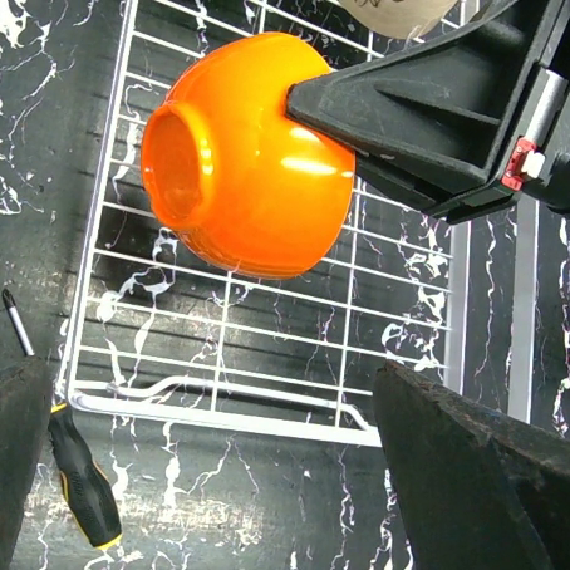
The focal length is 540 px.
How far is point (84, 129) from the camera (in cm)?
34.3
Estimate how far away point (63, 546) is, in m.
0.313
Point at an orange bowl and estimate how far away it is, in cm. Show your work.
Location: (249, 158)
Edge pixels: (215, 50), (278, 278)
Size in pixels = sqrt((278 - 215)**2 + (278 - 50)**2) = 237 px
True size ~ 10.2 cm
Distance from the camera = focal length * true size / size in pixels = 540 * 10.2 / 237 = 23.2 cm
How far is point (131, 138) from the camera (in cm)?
35.3
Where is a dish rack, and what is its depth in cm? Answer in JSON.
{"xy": [225, 419], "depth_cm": 35.1}
